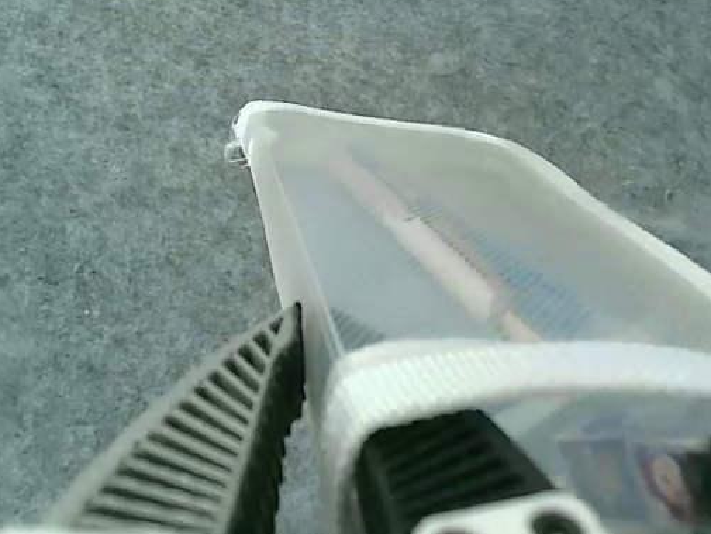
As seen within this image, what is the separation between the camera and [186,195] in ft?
0.96

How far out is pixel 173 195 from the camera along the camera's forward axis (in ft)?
0.96

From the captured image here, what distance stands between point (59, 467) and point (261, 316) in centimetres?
9.7

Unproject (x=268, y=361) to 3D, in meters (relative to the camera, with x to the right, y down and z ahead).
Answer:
(-0.016, 0.017, 0.115)

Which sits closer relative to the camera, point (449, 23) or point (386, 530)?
point (386, 530)

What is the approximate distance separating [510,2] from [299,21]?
0.12 meters

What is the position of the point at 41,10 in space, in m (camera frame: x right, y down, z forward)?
(-0.154, -0.125, 0.314)

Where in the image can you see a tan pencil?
[424,252]

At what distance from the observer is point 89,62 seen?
1.014 feet

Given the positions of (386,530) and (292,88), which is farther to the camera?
(292,88)

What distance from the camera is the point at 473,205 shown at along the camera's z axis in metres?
0.26

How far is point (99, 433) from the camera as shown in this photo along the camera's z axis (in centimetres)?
25.9

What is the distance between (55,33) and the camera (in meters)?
0.31

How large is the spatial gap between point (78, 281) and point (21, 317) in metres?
0.03

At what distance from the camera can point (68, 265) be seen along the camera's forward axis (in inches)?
10.91

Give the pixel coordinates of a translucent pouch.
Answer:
[544,278]

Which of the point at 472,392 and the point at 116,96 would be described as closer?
the point at 472,392

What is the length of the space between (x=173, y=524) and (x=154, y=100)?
10.36 inches

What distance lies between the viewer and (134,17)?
320mm
